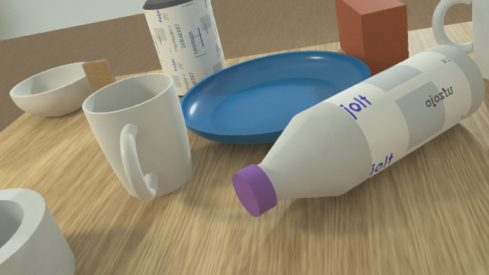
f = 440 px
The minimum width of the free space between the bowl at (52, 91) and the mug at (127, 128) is 7.2 inches.
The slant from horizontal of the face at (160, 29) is 90 deg.
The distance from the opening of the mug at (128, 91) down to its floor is 3.0 inches.
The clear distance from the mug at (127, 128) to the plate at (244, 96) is 0.5 inches.
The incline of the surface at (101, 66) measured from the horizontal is 90 deg.
